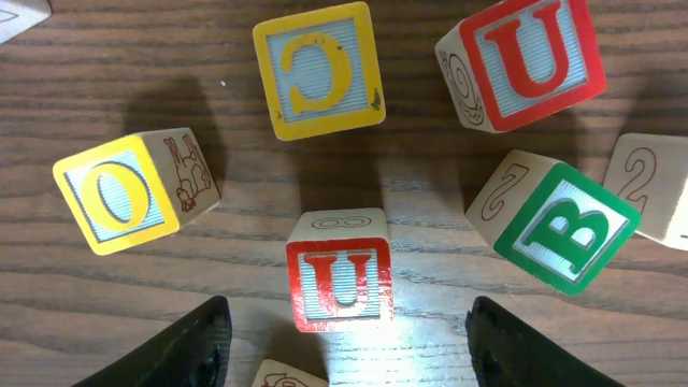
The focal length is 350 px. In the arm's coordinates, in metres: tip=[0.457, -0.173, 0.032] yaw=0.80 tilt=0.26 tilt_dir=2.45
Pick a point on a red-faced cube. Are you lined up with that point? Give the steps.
Red-faced cube: at (338, 245)
Going straight down, the gripper lands at: (344, 302)
Offset right in the image ~ -0.002 m
Offset up in the image ~ 0.018 m
Image right, in the arm's axes = (cos(yaw), sin(yaw)) = (cos(0.80), sin(0.80)) = (0.697, 0.717)
Image up, in the arm's axes = (-sin(yaw), cos(yaw)) = (-0.717, 0.697)
Move = offset right * image right + offset up * image up = -0.002 * (0.697, 0.717) + 0.018 * (-0.717, 0.697) = (-0.014, 0.011) m
New position = tip + move = (0.457, -0.173) + (-0.014, 0.011) = (0.443, -0.162) m
Distance to move = sqrt((-0.014)**2 + 0.011**2) = 0.018 m
Lined up (within 0.02 m)? 0.018 < 0.02, so yes
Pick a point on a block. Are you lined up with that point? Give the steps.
Block: at (316, 53)
Going straight down, the gripper lands at: (344, 302)
Offset right in the image ~ -0.008 m
Offset up in the image ~ 0.069 m
Image right, in the arm's axes = (cos(yaw), sin(yaw)) = (cos(0.80), sin(0.80)) = (0.697, 0.717)
Image up, in the arm's axes = (-sin(yaw), cos(yaw)) = (-0.717, 0.697)
Move = offset right * image right + offset up * image up = -0.008 * (0.697, 0.717) + 0.069 * (-0.717, 0.697) = (-0.055, 0.042) m
New position = tip + move = (0.457, -0.173) + (-0.055, 0.042) = (0.402, -0.131) m
Distance to move = sqrt((-0.055)**2 + 0.042**2) = 0.069 m
Lined up (within 0.02 m)? 0.069 >= 0.02, so no
